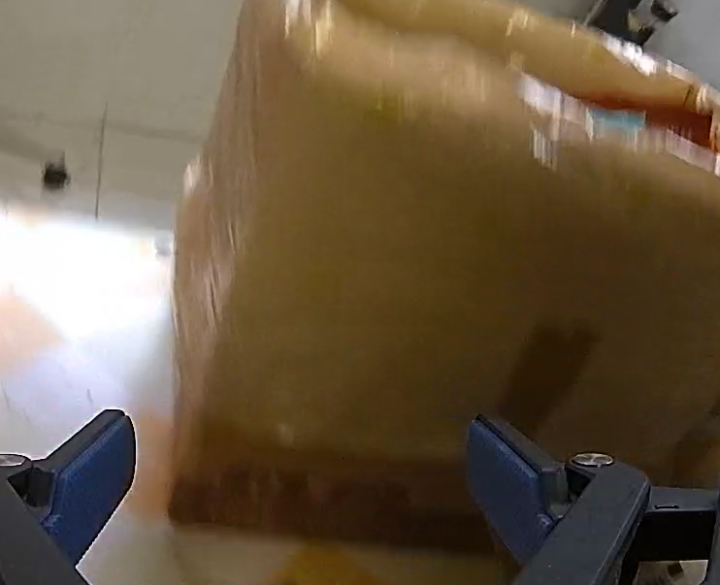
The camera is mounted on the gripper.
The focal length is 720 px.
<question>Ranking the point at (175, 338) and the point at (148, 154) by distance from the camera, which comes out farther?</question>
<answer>the point at (148, 154)</answer>
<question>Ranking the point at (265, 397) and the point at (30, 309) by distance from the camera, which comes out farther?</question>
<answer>the point at (30, 309)</answer>
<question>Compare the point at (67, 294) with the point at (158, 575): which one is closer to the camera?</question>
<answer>the point at (158, 575)</answer>
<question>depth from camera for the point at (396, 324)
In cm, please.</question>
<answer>22.3 cm</answer>
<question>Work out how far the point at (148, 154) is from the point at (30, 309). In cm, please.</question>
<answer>120.3 cm</answer>
